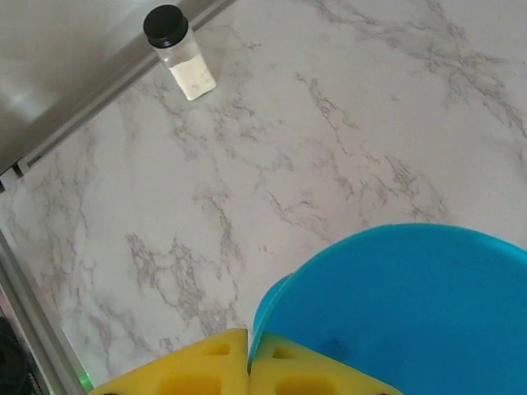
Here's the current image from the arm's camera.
What's the end-to-end length of the small vial?
0.108 metres

I'd like to know the width of the small vial.
0.037 metres

camera to the small vial distance pls
0.391 metres

